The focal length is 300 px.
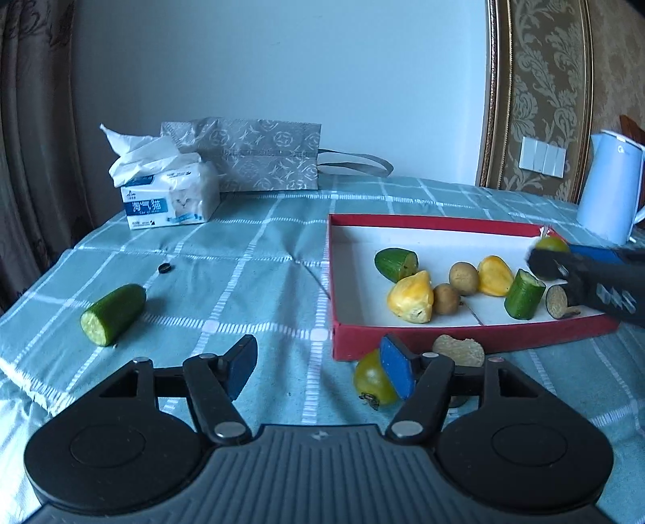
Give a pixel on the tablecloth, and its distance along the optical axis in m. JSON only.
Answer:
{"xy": [242, 282], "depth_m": 0.284}

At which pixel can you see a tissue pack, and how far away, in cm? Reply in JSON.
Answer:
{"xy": [169, 197], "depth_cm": 37.1}

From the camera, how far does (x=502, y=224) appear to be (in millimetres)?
346

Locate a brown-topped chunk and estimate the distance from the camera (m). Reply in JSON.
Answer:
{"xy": [460, 350], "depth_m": 0.163}

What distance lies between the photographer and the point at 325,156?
2.001 ft

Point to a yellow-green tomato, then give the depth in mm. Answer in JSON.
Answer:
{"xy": [373, 383], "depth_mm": 160}

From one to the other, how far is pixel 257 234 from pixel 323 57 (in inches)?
22.04

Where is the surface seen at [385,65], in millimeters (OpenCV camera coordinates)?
(169, -515, 629)

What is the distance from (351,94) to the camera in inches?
26.62

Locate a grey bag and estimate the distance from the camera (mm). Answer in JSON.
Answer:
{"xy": [258, 155], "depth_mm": 489}

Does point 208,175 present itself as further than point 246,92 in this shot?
No

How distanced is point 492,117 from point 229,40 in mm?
704

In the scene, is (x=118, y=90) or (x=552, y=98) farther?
(x=118, y=90)

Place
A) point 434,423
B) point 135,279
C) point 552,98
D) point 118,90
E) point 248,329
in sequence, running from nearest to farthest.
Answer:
point 434,423
point 248,329
point 135,279
point 552,98
point 118,90

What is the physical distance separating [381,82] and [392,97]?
4.7 centimetres

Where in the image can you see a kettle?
(609, 189)

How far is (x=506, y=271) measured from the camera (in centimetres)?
25.8

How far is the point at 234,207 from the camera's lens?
1.505 feet

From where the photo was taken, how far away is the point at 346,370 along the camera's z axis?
0.196 meters

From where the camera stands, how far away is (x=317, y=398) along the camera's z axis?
0.176 m

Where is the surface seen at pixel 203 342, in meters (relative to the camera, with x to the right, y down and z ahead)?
(-0.089, 0.057, 0.214)

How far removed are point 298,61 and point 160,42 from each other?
422 mm

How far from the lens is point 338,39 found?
0.601 metres
